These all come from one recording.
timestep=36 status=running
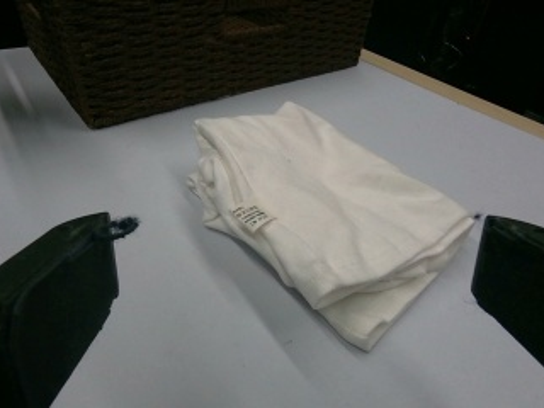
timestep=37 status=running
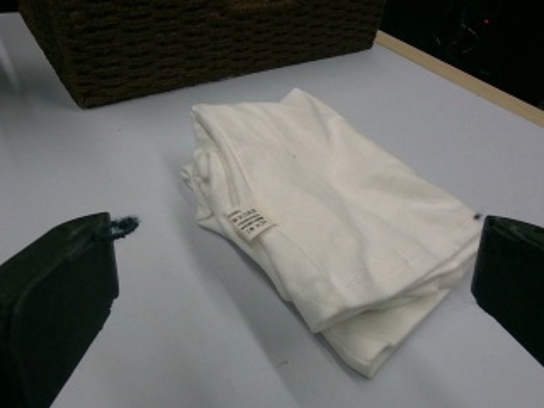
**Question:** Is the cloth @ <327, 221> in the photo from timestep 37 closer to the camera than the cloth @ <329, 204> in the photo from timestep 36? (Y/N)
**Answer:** Y

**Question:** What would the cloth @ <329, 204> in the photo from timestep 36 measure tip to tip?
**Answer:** 189 millimeters

